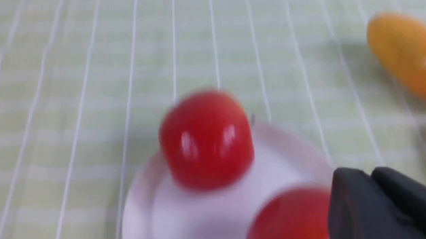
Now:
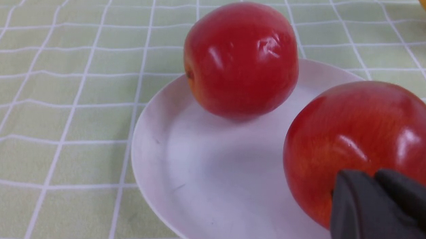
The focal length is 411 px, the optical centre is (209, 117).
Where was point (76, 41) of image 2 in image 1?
[64, 95]
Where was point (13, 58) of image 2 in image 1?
[8, 117]
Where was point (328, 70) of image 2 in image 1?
[286, 132]
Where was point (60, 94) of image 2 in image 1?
[56, 156]
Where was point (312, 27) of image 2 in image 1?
[275, 74]
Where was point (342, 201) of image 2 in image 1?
on the gripper
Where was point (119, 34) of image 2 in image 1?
[103, 86]
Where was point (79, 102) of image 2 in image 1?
[73, 165]
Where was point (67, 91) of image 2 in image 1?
[61, 153]
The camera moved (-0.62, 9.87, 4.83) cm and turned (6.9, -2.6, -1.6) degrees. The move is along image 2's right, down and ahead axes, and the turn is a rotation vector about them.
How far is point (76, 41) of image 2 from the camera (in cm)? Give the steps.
In image 1: (64, 95)
Lens distortion: small
Without the rotation = (64, 95) rotated by (-6.9, 2.6, 1.6) degrees = (85, 141)
Shift in y = 141 - 41 = 100 px
Pixels from centre = 141 - 117 = 24 px
Depth = (focal length * move down - pixels from centre * move ahead) / shift = (411 * 9.87 - 24 * 4.83) / 100 = (4056.57 - 115.92) / 100 = 3940.65 / 100 = 39.4 cm
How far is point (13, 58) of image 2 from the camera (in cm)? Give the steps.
In image 1: (8, 117)
Lens distortion: small
Without the rotation = (8, 117) rotated by (-6.9, 2.6, 1.6) degrees = (29, 161)
Shift in y = 161 - 58 = 103 px
Pixels from centre = 161 - 117 = 44 px
Depth = (focal length * move down - pixels from centre * move ahead) / shift = (411 * 9.87 - 44 * 4.83) / 103 = (4056.57 - 212.52) / 103 = 3844.05 / 103 = 37.3 cm
